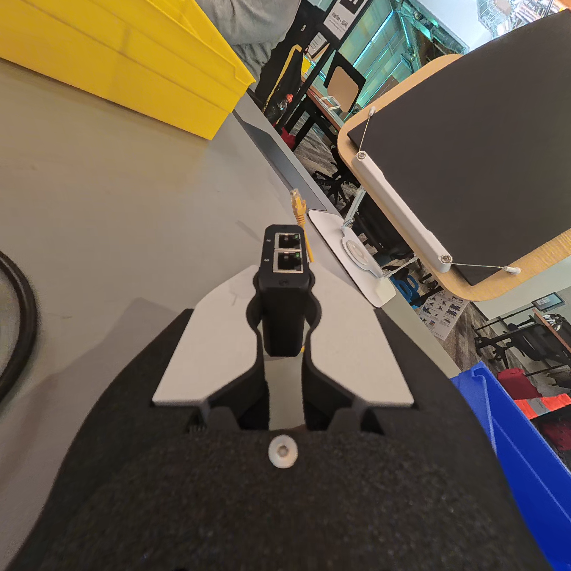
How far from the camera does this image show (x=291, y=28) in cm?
103.6

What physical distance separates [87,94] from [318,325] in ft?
1.144

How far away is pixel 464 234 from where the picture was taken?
320mm

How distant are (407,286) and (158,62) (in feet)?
6.834

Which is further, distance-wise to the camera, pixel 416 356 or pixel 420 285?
pixel 420 285

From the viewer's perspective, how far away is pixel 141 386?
6.5 cm

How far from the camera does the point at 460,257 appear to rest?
1.038ft

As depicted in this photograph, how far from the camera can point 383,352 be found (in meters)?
0.076

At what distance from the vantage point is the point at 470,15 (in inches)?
140.67

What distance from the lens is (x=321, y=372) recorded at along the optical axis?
7.0 centimetres

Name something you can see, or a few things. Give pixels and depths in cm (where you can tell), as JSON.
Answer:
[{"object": "yellow bin", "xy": [123, 62], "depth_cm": 23.8}, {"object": "yellow cord", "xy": [299, 210]}, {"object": "black switch", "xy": [282, 315], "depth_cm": 10.7}]

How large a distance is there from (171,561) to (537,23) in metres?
0.705

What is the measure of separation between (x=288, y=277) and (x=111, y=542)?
0.266ft

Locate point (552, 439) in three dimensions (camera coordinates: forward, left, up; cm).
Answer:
(324.1, -361.5, -207.8)

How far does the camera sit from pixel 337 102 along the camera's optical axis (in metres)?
2.390

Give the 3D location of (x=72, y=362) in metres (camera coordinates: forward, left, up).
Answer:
(0.127, 0.113, -0.041)

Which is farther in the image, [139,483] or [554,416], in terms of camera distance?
[554,416]

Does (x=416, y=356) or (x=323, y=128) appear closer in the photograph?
(x=416, y=356)
